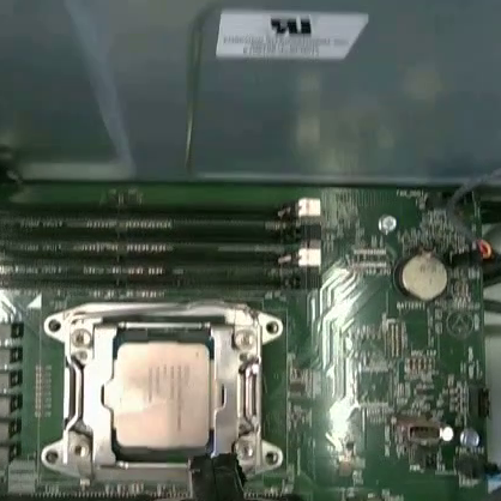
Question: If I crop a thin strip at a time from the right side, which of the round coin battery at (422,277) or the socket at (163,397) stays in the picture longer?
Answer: the socket

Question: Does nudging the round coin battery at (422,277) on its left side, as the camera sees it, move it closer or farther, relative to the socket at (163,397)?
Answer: farther

